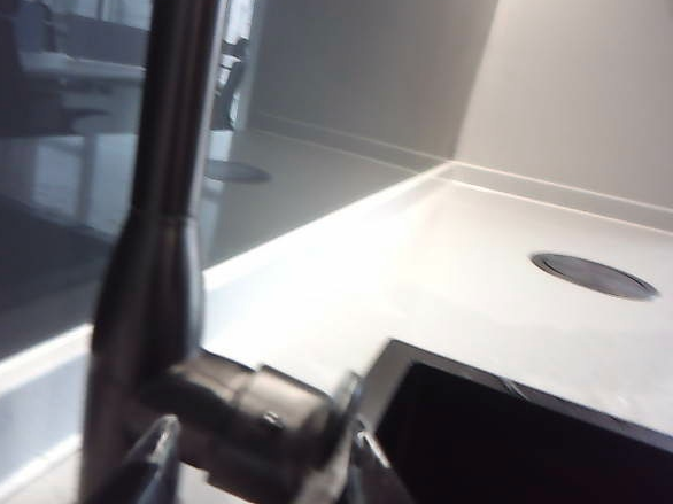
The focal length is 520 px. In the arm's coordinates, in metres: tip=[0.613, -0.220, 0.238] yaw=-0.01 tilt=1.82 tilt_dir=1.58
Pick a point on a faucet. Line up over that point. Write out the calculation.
Faucet: at (162, 218)
Where the gripper would land: below the image
Error right in the image ≈ -0.045 m
Error up in the image ≈ 0.088 m
Image right, in the arm's axes = (cos(yaw), sin(yaw)) = (cos(-0.01), sin(-0.01)) = (1.000, -0.010)
Image up, in the arm's axes = (-sin(yaw), cos(yaw)) = (0.010, 1.000)
Move = error right · image right + error up · image up = -0.045 · (1.000, -0.010) + 0.088 · (0.010, 1.000) = (-0.044, 0.088) m
Target = tip + move = (0.613, -0.220) + (-0.044, 0.088) = (0.569, -0.132) m
Length of the move = √((-0.044)² + 0.088²) = 0.098 m
Lined up before the move (within 0.02 m)? 0.098 ≥ 0.02, so no
